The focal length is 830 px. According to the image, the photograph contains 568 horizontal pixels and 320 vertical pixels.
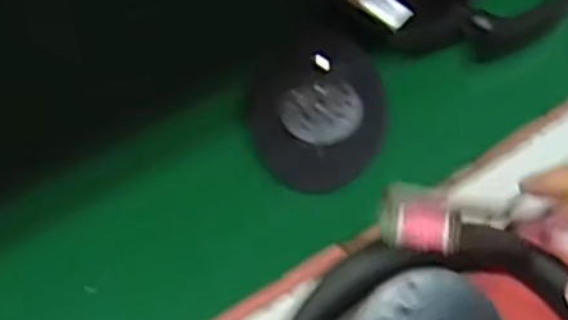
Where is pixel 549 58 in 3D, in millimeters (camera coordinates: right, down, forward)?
(155, -59, 469)

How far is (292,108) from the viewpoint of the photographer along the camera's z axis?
424 mm

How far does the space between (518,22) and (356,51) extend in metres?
0.094

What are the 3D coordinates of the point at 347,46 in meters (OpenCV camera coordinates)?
(0.033, -0.060, 0.435)

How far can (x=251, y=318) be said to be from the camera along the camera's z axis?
0.381 metres

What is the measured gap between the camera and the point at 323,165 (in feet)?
1.372

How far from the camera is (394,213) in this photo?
0.313m

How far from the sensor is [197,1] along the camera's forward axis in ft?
1.837

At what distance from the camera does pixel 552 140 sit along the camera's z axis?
1.382 feet

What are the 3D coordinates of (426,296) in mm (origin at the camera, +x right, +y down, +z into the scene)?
(56, 53, 324)

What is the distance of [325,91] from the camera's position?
0.427 meters

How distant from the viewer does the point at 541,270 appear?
13.15 inches

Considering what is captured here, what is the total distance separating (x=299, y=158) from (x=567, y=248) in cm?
14.6

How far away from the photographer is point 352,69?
0.431 meters
